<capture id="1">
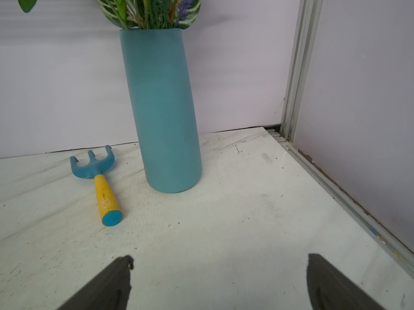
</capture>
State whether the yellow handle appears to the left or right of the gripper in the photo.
left
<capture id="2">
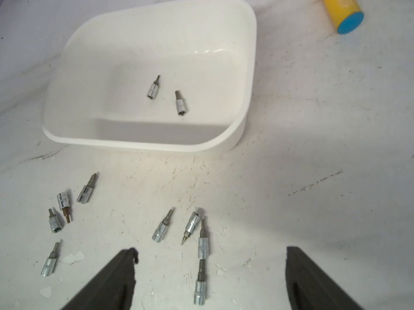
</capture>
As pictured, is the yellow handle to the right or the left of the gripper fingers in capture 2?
right
